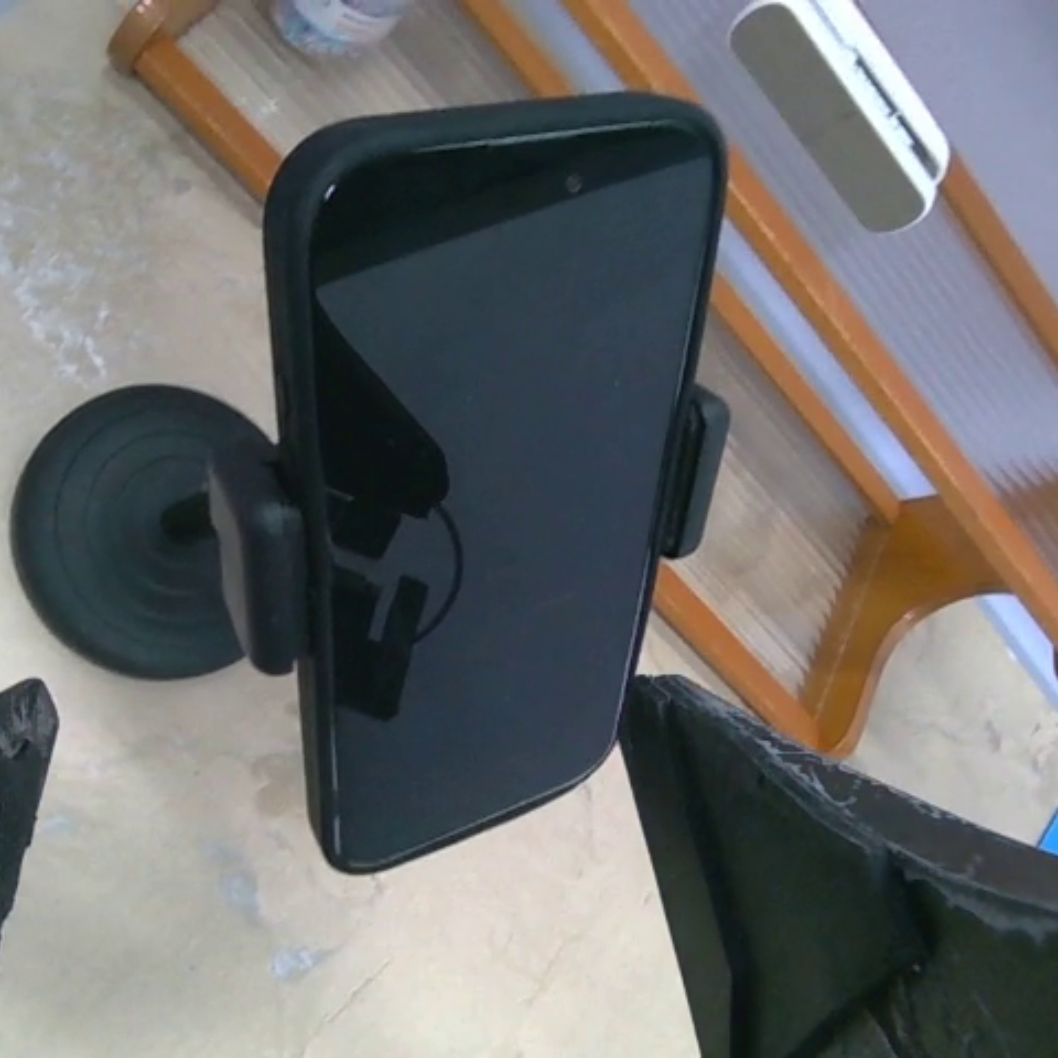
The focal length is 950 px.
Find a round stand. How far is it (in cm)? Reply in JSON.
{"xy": [109, 527], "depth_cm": 33.7}
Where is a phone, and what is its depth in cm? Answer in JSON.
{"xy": [492, 232], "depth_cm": 13.2}
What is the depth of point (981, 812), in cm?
63.0
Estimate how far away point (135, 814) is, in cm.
34.4
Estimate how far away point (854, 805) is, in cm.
9.5
